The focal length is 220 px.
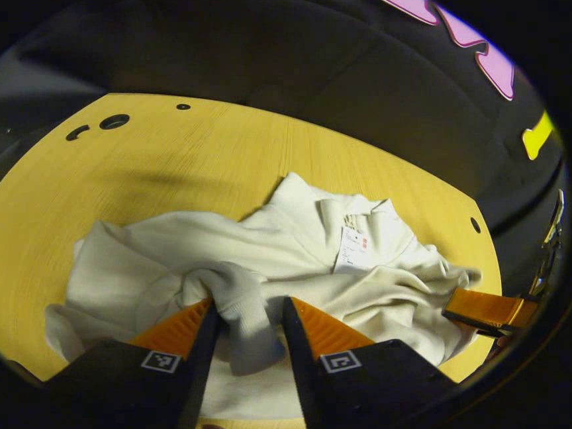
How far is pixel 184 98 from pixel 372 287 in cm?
44.4

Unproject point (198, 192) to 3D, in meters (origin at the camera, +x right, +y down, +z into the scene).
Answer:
(-0.090, -0.026, 0.205)

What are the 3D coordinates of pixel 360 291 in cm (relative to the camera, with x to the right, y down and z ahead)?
(6.5, 7.3, 16.2)

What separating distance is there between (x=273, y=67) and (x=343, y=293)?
317 mm

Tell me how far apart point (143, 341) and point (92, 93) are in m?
0.524

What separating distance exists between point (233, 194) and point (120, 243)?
0.128m

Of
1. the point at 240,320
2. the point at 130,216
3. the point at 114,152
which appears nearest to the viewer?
the point at 240,320

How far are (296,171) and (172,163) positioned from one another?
0.156 m

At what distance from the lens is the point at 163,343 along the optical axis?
0.217 ft

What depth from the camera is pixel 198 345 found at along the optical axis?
7.3 cm

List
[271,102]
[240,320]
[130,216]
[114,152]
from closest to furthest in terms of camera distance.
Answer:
[240,320] → [130,216] → [114,152] → [271,102]

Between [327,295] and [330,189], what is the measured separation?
6.32 inches

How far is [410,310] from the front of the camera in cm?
17.3

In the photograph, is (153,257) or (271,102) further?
(271,102)

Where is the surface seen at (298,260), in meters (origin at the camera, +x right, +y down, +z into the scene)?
(0.012, 0.045, 0.180)

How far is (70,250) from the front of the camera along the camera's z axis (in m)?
0.119

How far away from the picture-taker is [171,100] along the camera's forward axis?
0.989 feet

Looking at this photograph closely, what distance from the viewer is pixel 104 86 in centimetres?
23.6

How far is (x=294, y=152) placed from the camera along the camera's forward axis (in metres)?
0.293

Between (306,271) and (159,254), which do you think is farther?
(306,271)

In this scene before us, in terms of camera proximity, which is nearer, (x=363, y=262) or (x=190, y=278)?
(x=190, y=278)

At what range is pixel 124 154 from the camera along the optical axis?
20.4 cm

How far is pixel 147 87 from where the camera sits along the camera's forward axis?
267 millimetres
